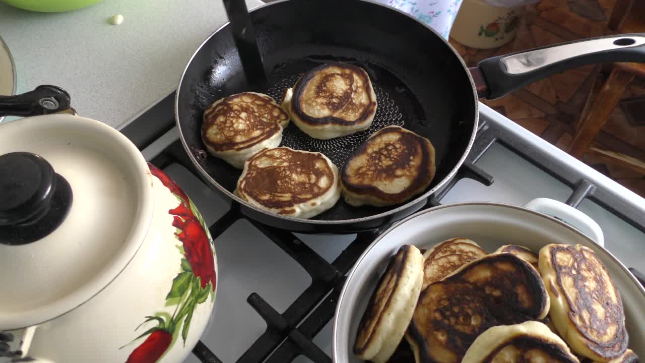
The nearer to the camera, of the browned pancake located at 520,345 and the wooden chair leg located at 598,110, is the browned pancake.
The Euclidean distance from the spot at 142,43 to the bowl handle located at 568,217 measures 472 mm.
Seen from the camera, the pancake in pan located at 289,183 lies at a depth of 602 mm.
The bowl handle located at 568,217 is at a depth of 545 mm.
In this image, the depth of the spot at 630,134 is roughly 1235 mm.
